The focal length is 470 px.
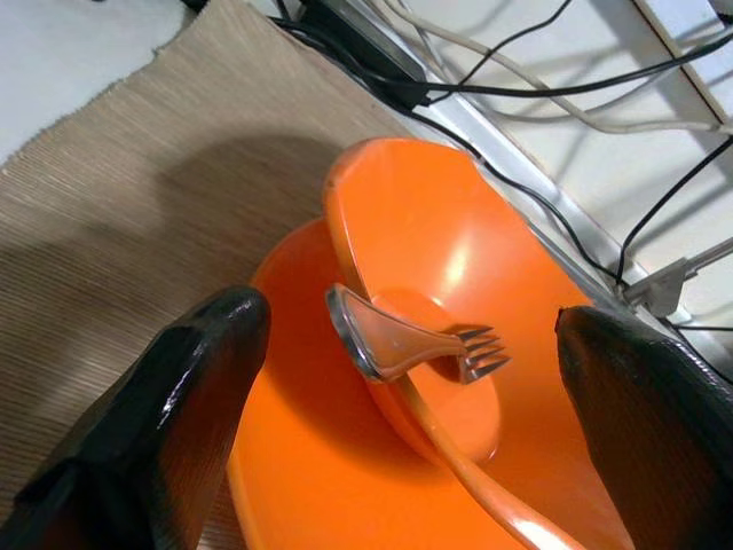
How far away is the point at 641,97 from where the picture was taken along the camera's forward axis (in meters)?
0.477

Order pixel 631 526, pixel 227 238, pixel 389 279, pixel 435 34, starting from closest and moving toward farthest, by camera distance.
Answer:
pixel 631 526, pixel 227 238, pixel 389 279, pixel 435 34

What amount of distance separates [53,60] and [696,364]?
0.805ft

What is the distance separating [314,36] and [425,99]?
0.123 metres

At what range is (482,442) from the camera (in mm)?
222

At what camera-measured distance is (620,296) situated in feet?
1.949

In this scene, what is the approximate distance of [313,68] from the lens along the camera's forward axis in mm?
341

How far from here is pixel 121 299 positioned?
14.8 centimetres

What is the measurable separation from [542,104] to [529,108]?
0.51 inches

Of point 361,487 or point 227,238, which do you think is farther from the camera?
point 227,238

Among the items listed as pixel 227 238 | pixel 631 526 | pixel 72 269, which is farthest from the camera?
pixel 227 238

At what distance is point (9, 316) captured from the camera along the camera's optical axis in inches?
4.96

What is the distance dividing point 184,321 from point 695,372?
3.13 inches

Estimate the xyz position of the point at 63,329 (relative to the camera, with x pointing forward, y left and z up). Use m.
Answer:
(0.133, 0.089, -0.014)

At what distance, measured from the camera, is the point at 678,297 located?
1.778 ft

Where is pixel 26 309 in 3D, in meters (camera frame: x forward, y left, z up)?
(0.130, 0.097, -0.008)

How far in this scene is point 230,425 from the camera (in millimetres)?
85

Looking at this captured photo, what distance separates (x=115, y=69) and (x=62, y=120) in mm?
52

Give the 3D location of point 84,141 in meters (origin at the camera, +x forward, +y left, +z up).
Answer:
(0.177, 0.111, 0.053)

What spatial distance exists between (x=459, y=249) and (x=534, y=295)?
0.163 ft

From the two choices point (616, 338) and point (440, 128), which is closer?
point (616, 338)

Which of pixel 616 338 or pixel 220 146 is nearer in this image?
pixel 616 338

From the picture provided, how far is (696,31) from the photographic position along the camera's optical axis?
0.417 meters
